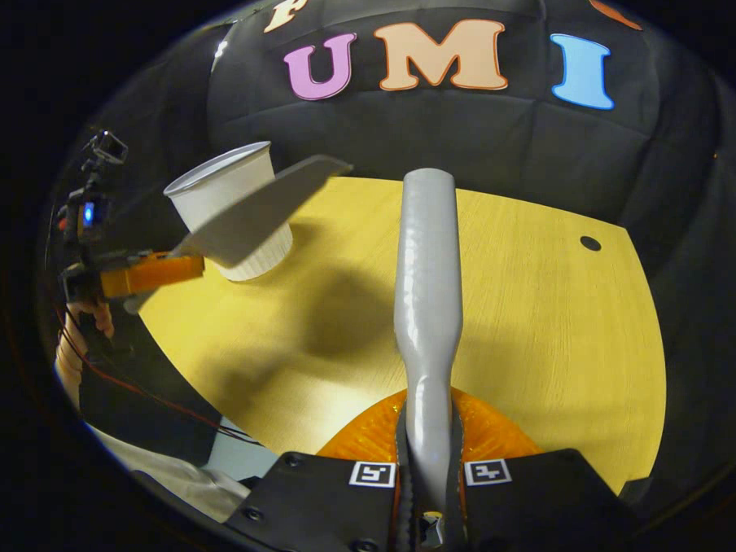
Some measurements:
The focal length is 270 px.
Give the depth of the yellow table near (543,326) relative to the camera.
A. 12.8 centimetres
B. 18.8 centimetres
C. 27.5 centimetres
C.
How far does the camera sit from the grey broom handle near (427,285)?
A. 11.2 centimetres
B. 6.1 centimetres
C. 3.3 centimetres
A.
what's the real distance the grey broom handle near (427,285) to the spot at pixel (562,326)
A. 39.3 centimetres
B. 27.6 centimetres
B.
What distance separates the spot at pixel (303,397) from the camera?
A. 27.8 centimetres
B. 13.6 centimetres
A.
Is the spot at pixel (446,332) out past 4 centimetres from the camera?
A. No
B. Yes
B.
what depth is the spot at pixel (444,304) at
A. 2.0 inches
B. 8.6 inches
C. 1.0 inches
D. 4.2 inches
D.
